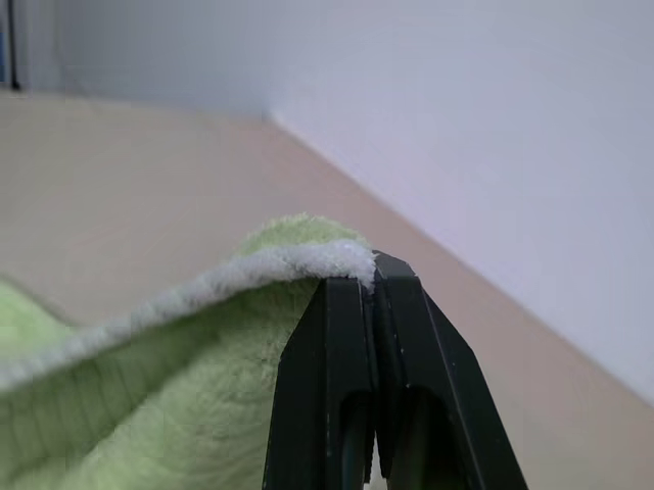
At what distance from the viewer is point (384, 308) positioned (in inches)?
2.84

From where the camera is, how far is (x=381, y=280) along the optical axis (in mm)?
77

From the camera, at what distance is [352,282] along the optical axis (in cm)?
7.7

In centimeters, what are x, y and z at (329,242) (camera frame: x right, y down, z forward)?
(0.2, 0.0, 8.4)

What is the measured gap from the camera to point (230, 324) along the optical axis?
0.10 metres

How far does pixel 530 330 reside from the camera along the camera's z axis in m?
0.46

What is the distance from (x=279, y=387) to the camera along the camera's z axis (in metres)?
0.06

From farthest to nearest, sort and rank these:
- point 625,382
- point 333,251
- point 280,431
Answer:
point 625,382 → point 333,251 → point 280,431

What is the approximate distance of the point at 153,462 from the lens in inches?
4.08

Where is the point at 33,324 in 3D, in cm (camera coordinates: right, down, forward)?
(-20.2, 5.6, 27.9)

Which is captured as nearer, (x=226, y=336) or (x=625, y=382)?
(x=226, y=336)

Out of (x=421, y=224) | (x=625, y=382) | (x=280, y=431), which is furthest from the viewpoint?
(x=421, y=224)

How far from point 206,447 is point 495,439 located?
0.239ft

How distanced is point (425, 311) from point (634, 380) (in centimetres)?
50.0

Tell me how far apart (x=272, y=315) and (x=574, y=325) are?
50.9 centimetres

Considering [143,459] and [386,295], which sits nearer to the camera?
[386,295]

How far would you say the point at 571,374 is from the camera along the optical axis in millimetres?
416

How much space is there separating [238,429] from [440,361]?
0.06 meters

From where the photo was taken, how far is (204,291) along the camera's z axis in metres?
0.09

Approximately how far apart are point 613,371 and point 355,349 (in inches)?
19.68

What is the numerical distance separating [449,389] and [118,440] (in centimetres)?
9.8

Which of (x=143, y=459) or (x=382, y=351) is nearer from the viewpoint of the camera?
(x=382, y=351)

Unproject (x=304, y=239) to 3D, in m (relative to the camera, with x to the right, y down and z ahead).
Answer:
(-0.004, -0.001, 0.093)
